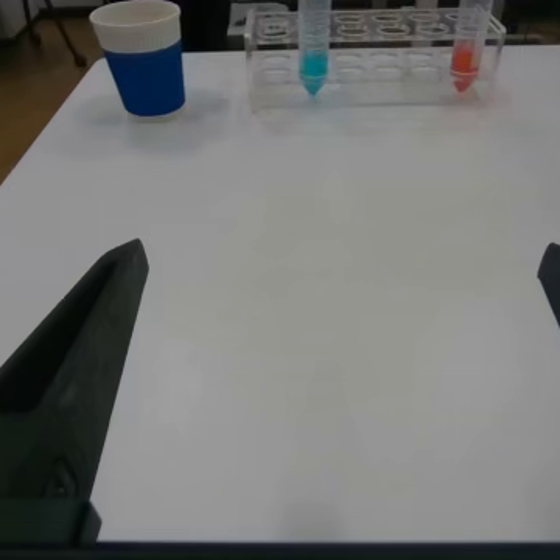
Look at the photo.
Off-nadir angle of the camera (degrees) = 46
